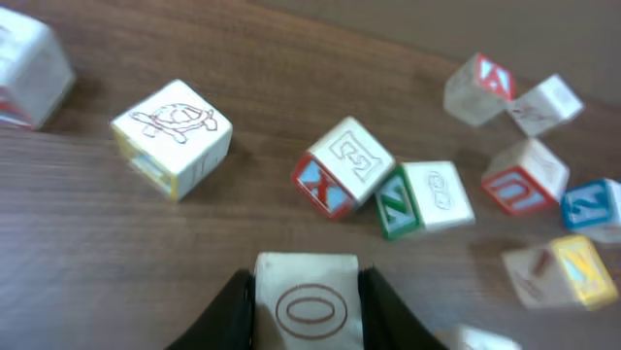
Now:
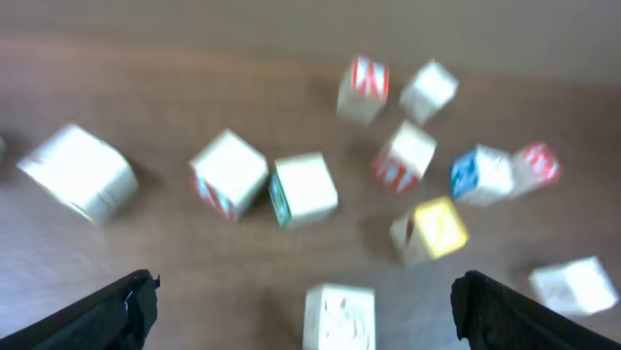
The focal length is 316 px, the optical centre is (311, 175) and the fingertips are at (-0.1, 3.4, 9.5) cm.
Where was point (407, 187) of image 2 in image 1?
[528, 209]
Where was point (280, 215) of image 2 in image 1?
[392, 220]
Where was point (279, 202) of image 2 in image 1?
[397, 206]
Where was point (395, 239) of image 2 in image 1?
[513, 271]
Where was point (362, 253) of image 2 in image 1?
[475, 281]
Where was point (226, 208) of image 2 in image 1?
[336, 203]
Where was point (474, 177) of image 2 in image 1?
[608, 211]
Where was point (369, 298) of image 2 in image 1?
[511, 347]
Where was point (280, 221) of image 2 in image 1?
[391, 227]
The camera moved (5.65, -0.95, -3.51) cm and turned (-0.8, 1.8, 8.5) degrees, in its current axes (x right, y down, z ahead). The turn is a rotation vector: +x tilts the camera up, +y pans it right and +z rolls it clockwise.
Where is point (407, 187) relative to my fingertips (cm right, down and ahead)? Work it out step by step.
Same point in image 1: (528, 209)
Lens distortion: small
With the camera's turn undone = (528, 209) rotated by (0.8, -1.8, -8.5) degrees = (516, 173)
Shift in x = 516 - 407 = 109 px
Pixels from centre = 516 - 311 = 205 px
Depth = (focal length * move right - pixels from centre * move ahead) / shift = (316 * 5.65 - 205 * (-3.51)) / 109 = (1785.4 - (-719.55)) / 109 = 2504.95 / 109 = 23.0 cm
Right of the camera = (x - centre x) * depth / focal length = (407 - 311) * 23.0 / 316 = 7.0 cm
Down from the camera = (y - centre y) * depth / focal length = (187 - 175) * 23.0 / 316 = 0.9 cm
Offset = (right, down, depth) - fingertips = (7.0, 0.9, 23.0) - (-0.1, 3.4, 9.5) = (7.1, -2.5, 13.5) cm
Would the fingertips close on that exact spot? no
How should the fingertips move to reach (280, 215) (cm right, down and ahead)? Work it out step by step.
Same point in image 1: (392, 220)
Lens distortion: small
With the camera's turn undone = (392, 220) rotated by (0.8, -1.8, -8.5) degrees = (387, 204)
Shift in x = 387 - 280 = 107 px
Pixels from centre = 387 - 311 = 76 px
Depth = (focal length * move right - pixels from centre * move ahead) / shift = (316 * 5.65 - 76 * (-3.51)) / 107 = (1785.4 - (-266.76)) / 107 = 2052.16 / 107 = 19.2 cm
Right of the camera = (x - centre x) * depth / focal length = (280 - 311) * 19.2 / 316 = -1.9 cm
Down from the camera = (y - centre y) * depth / focal length = (215 - 175) * 19.2 / 316 = 2.4 cm
Offset = (right, down, depth) - fingertips = (-1.9, 2.4, 19.2) - (-0.1, 3.4, 9.5) = (-1.8, -1.0, 9.7) cm
Would the fingertips close on that exact spot? no
